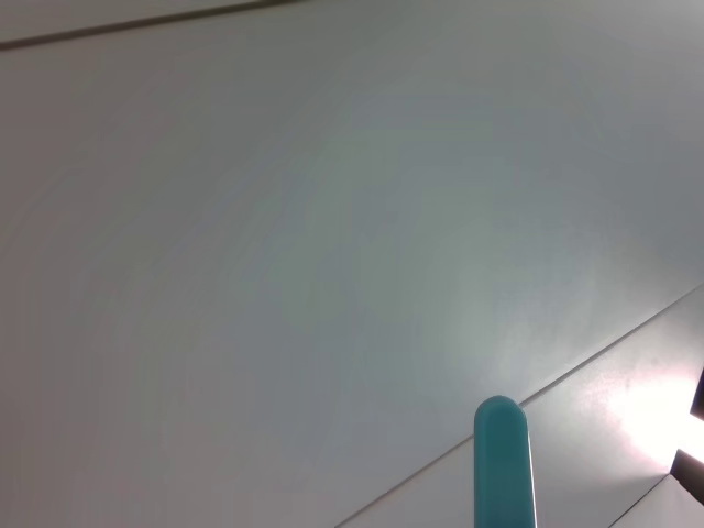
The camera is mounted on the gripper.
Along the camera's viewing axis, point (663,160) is 63.0 centimetres out.
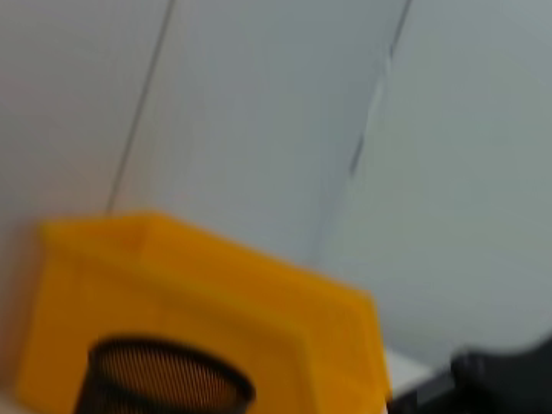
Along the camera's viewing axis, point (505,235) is 98.9 centimetres out.
